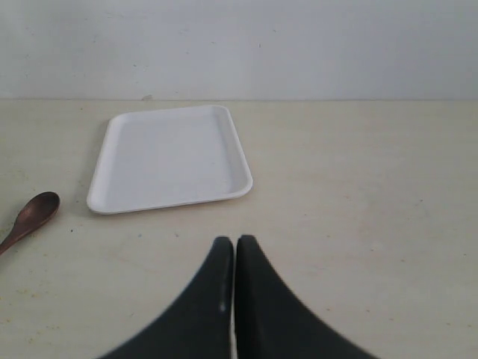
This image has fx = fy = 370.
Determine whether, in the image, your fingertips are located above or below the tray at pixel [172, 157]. below
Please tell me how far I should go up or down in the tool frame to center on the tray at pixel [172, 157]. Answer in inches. 4.0 inches down
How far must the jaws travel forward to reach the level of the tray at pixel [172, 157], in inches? 15.3 inches
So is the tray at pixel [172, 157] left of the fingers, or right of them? left
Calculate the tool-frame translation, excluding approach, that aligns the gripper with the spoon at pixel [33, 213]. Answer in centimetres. 22.1 centimetres to the left, 12.3 centimetres down
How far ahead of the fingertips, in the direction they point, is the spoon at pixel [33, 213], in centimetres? 26.7 centimetres
